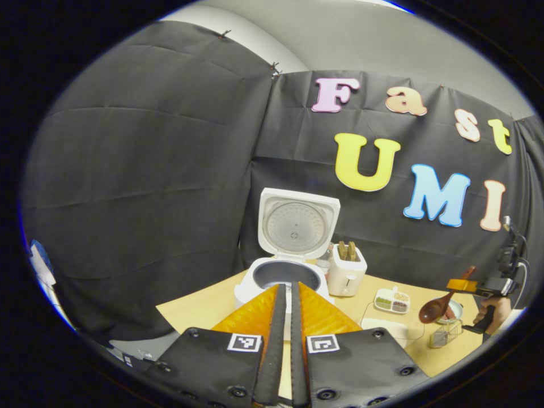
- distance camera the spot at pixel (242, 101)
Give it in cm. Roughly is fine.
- 99 centimeters
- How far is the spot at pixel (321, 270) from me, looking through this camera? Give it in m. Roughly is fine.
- 0.57 meters
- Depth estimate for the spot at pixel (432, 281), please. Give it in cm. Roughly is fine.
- 63 centimeters
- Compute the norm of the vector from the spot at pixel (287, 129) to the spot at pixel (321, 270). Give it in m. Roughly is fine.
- 0.96 meters
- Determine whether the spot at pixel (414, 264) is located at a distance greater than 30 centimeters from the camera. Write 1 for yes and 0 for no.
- 1
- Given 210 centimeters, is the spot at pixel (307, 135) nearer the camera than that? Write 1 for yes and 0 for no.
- 1
